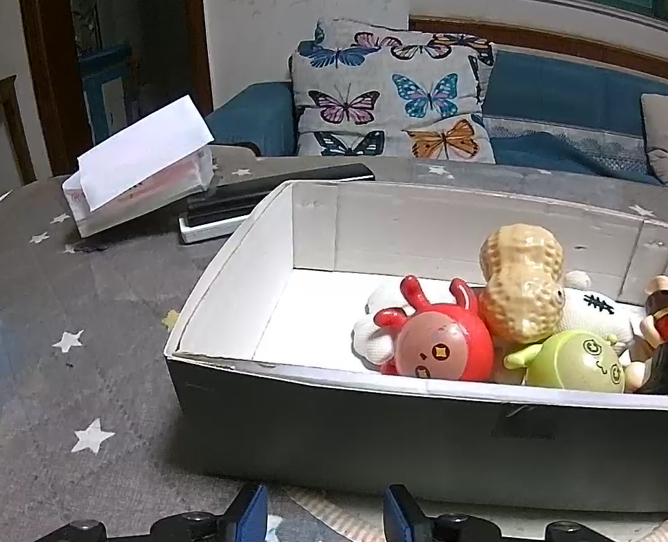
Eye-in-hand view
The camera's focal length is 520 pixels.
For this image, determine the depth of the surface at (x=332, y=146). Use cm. 158.2 centimeters
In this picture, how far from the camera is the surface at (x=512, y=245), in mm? 251 millimeters
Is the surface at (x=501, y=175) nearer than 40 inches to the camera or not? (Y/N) Y
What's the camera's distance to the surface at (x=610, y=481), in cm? 17.8 centimeters
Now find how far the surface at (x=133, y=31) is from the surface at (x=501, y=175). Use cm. 372.0 centimeters
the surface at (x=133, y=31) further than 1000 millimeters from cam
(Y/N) Y
